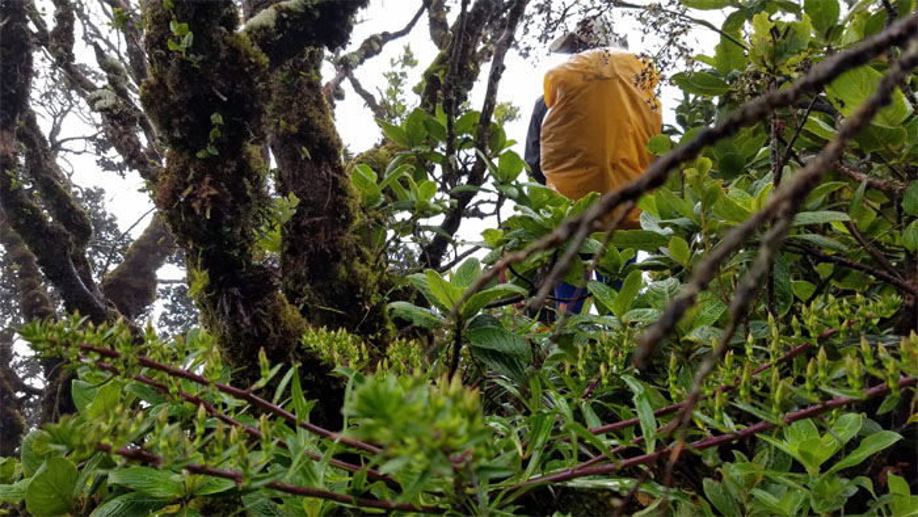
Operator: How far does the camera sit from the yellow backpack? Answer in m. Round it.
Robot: The camera is 2.6 metres from the yellow backpack.
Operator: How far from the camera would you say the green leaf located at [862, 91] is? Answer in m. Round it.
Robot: I'd say 1.0 metres.
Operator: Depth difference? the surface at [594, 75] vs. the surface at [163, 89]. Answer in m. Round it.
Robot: 1.1 metres.
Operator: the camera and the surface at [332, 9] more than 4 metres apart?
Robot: no
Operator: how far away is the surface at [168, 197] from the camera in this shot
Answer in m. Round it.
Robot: Close to 1.5 metres.
